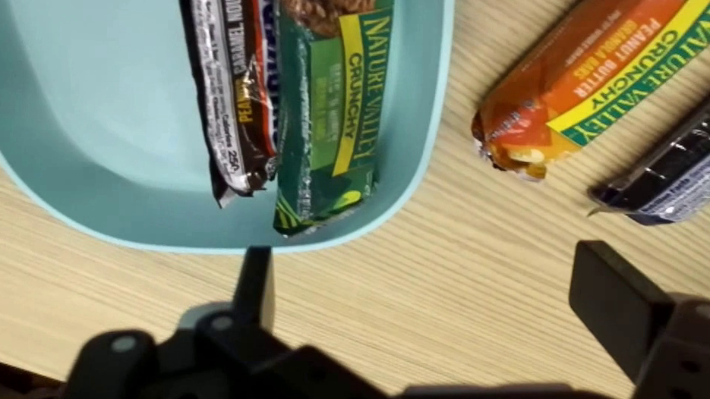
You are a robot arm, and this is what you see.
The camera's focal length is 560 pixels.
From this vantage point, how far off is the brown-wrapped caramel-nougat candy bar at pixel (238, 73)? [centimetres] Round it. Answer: 20 centimetres
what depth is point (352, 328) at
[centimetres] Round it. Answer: 34 centimetres
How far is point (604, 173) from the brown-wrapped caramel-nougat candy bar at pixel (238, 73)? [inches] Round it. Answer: 7 inches
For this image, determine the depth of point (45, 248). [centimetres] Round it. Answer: 30 centimetres
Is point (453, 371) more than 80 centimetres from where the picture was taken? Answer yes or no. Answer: No
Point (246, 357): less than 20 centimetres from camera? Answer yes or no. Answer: Yes
